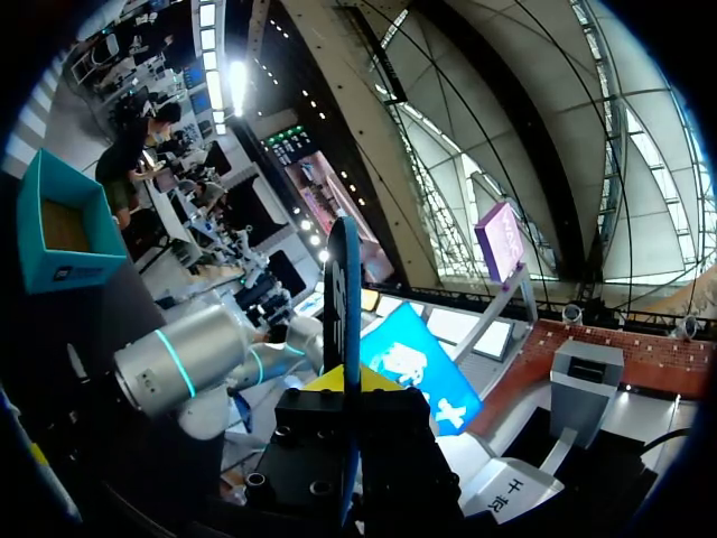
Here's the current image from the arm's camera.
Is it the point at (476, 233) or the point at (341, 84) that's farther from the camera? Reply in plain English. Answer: The point at (341, 84) is deeper.
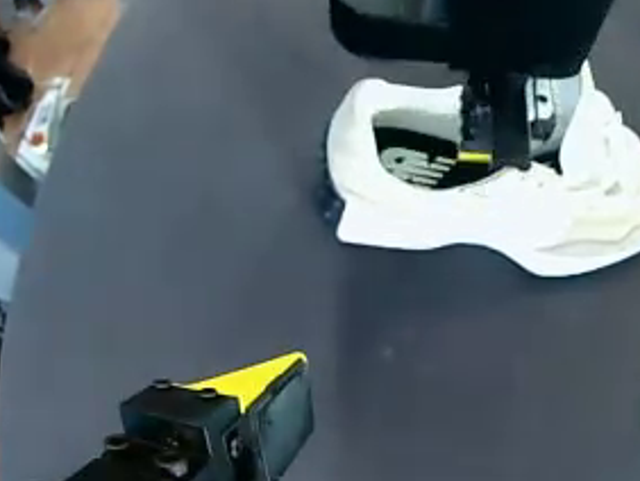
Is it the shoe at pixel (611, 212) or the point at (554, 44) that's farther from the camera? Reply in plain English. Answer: The shoe at pixel (611, 212) is deeper.
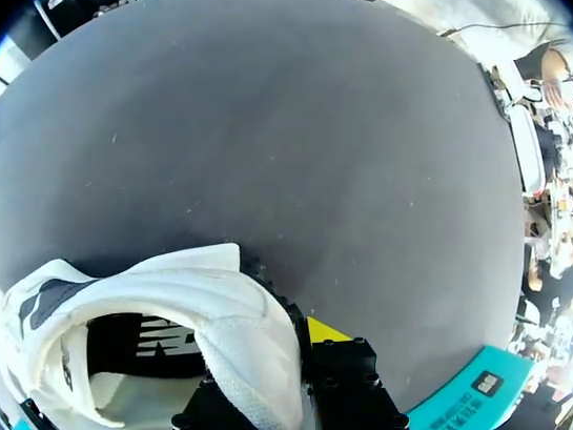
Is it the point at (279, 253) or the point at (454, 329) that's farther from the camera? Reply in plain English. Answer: The point at (454, 329) is deeper.
